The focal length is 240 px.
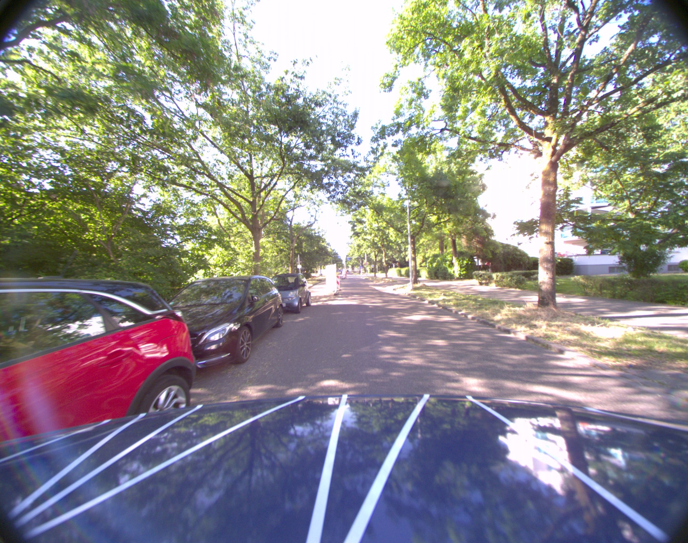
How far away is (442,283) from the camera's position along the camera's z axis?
22.5 meters

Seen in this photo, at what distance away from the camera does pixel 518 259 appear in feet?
73.1

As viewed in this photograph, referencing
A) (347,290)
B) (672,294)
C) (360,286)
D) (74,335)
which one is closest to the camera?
(74,335)

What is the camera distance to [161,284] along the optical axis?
674 centimetres

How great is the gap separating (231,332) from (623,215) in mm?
20118

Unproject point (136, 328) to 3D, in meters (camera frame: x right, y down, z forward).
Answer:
(-1.83, 0.47, 2.11)

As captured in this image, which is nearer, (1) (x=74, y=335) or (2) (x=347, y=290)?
(1) (x=74, y=335)

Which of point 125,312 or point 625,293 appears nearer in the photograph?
point 125,312

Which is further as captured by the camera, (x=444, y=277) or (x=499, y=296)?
(x=444, y=277)

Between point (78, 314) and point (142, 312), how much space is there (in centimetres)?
53

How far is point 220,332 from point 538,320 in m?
7.45

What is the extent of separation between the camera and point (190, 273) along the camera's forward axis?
33.7 ft

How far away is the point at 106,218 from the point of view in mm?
8505

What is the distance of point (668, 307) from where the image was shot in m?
7.79

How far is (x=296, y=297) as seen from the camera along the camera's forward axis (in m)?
8.94

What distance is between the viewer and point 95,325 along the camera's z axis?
1817mm

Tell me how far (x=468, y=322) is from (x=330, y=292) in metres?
11.9

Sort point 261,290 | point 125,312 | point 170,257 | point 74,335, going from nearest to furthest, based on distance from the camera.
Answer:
1. point 74,335
2. point 125,312
3. point 261,290
4. point 170,257

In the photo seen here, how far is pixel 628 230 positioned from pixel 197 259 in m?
17.2

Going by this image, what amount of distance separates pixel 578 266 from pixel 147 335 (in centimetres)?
3123

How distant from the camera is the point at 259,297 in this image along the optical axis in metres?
5.66

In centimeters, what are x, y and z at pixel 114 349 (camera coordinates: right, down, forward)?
(-180, 59, 188)

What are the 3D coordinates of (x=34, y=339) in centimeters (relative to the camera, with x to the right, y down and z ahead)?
(-188, 39, 146)
